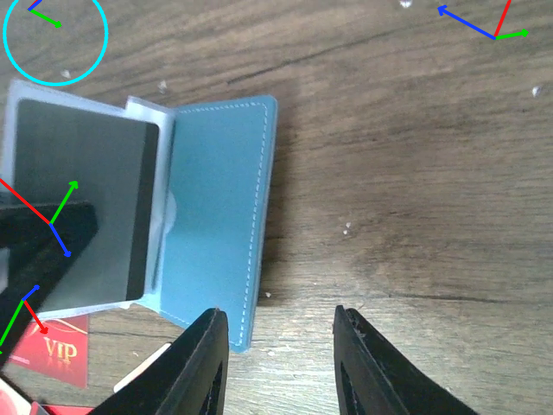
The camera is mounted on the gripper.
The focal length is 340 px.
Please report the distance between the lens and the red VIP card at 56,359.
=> 21.0 cm
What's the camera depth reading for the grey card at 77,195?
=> 13.6 cm
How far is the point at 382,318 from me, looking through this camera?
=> 13.6 cm
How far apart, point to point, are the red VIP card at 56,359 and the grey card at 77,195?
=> 13.7 cm
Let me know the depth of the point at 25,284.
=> 11.6 cm
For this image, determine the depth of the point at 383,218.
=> 13.5 cm
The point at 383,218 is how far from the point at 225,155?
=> 7.0 cm
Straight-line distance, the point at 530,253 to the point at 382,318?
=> 5.7 cm
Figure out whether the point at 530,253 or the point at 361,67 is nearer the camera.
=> the point at 530,253
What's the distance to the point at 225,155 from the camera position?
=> 14.4 cm
